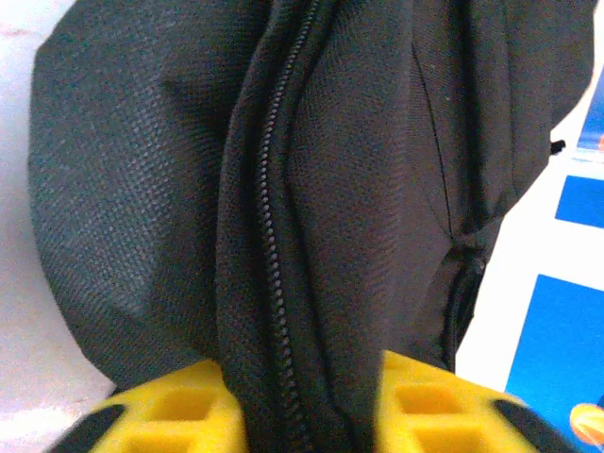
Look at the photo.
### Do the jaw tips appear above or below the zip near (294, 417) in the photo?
Above.

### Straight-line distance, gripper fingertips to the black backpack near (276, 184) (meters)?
0.049 meters.

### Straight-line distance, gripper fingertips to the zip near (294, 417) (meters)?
0.029 meters.

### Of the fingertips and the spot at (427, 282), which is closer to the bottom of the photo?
The fingertips.

